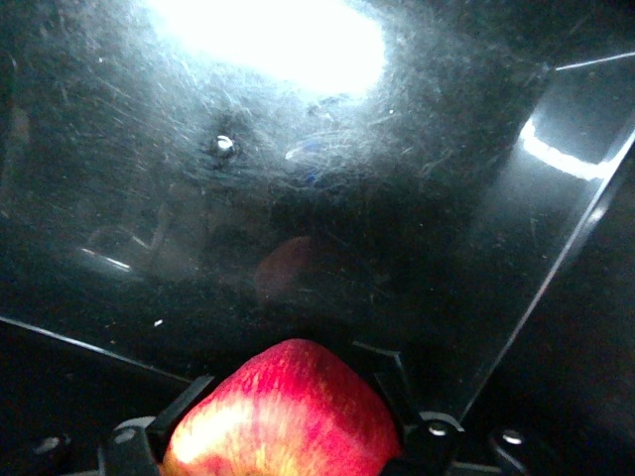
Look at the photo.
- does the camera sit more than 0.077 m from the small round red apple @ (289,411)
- yep
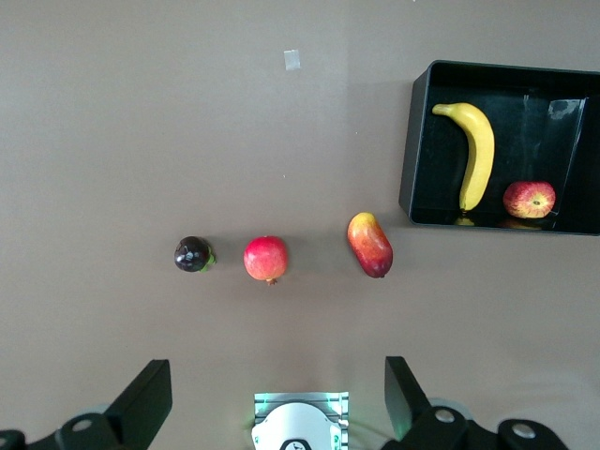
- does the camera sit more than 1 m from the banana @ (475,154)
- nope
